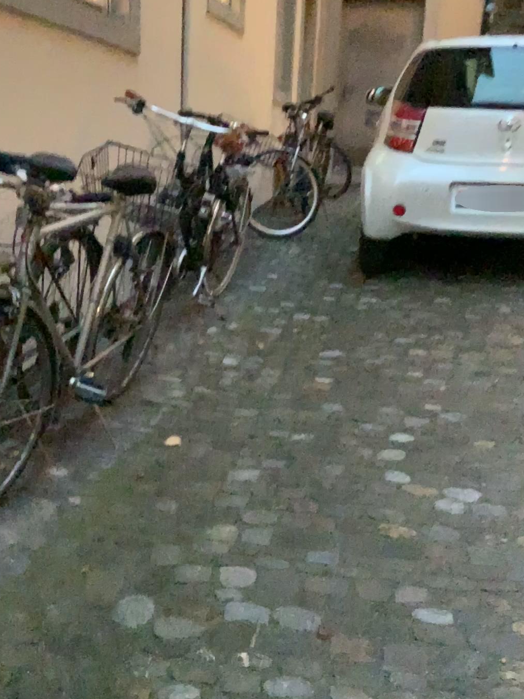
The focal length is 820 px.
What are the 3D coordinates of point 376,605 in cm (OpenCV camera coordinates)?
(28, 62, 198)

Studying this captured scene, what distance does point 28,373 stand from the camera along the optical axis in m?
2.48

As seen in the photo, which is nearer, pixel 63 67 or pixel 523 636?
pixel 523 636

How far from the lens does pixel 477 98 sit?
16.3 feet

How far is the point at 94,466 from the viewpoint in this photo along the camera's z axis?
266cm

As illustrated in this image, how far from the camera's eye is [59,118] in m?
3.28

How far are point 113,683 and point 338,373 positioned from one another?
2.01 metres

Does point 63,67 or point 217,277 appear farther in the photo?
point 217,277

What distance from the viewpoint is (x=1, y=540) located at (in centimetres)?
221

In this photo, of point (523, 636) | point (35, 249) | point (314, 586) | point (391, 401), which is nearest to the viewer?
point (523, 636)

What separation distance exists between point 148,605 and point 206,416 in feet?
3.77

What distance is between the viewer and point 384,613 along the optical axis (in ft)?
6.41

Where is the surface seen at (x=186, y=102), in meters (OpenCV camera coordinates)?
(-0.44, -1.45, 4.84)

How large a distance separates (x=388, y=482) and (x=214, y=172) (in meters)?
2.35

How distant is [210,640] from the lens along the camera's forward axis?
6.07 ft

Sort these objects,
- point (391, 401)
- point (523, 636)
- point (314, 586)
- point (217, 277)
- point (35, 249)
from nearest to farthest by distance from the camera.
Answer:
1. point (523, 636)
2. point (314, 586)
3. point (35, 249)
4. point (391, 401)
5. point (217, 277)

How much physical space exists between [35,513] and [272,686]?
3.18 ft

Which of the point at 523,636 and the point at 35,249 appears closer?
the point at 523,636

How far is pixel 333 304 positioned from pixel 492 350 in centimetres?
106

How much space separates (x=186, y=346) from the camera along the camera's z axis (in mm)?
3837

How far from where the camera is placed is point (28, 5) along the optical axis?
2.95 metres

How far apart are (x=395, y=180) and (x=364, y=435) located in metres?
2.41

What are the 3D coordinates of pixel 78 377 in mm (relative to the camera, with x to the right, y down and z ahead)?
(-569, 87, 2544)
